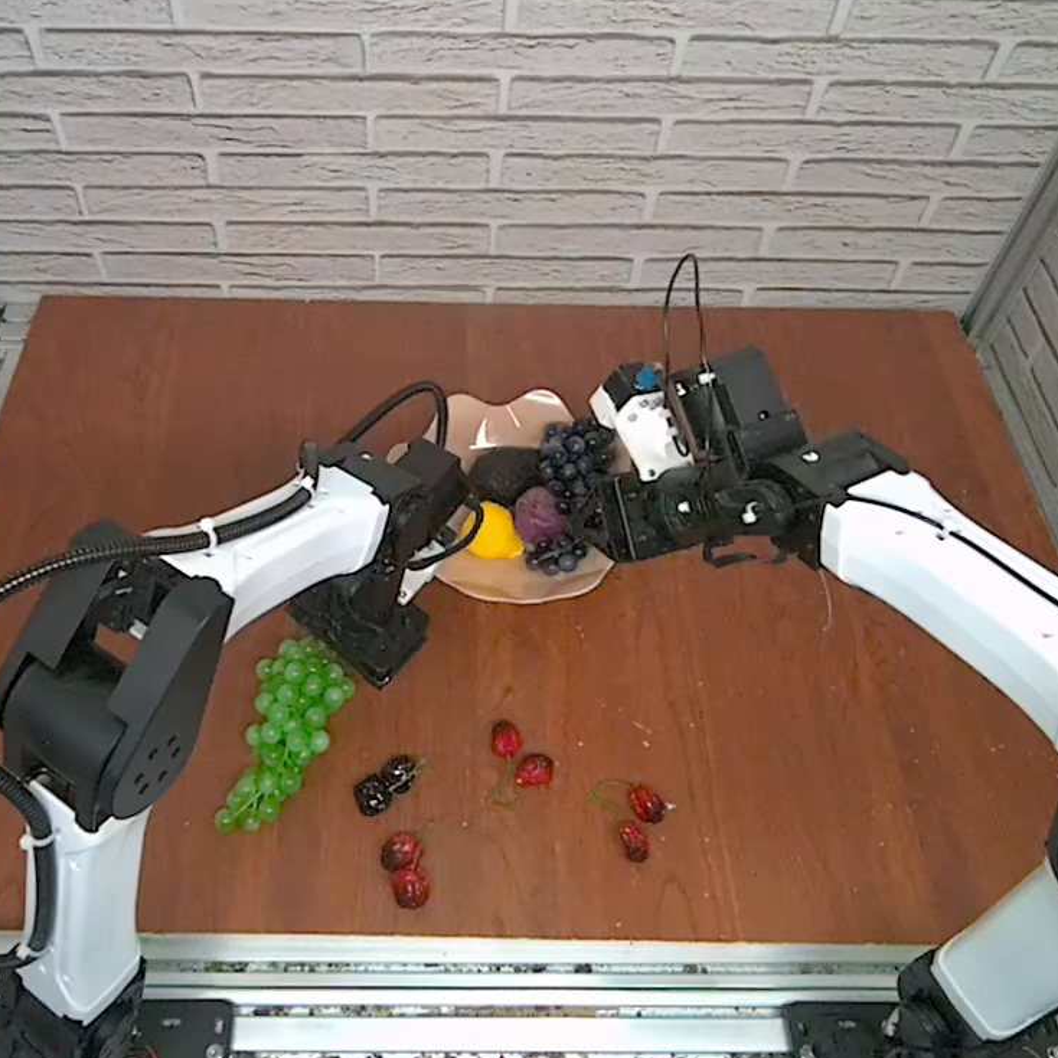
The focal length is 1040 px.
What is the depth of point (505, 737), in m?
0.898
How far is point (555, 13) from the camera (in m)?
0.999
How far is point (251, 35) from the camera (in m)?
1.014
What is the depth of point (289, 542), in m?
0.606
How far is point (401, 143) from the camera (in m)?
1.108
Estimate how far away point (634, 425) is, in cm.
81.9
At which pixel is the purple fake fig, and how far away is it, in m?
(538, 513), 1.001 m
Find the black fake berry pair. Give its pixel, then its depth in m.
(374, 793), 0.860 m
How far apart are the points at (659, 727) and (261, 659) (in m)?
0.356
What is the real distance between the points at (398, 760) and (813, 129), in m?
0.766
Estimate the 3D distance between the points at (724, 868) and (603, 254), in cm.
67.7
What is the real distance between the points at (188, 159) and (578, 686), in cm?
68.0
